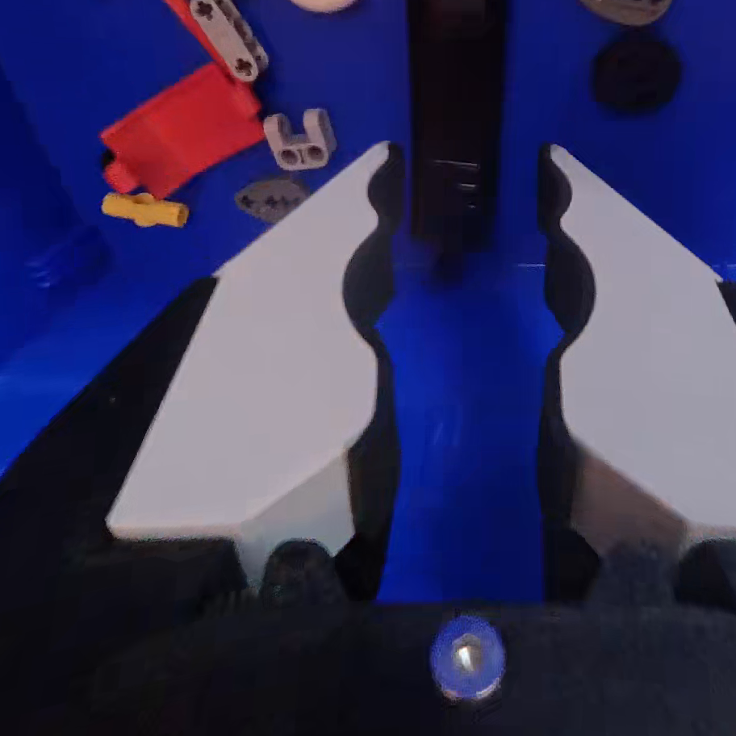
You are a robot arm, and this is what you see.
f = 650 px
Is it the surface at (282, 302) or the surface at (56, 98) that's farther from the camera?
the surface at (56, 98)
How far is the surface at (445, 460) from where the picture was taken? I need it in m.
0.160 meters
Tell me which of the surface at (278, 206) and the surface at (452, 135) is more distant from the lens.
the surface at (278, 206)
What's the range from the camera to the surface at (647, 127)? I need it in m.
0.148 meters
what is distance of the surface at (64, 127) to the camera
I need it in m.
0.200 meters
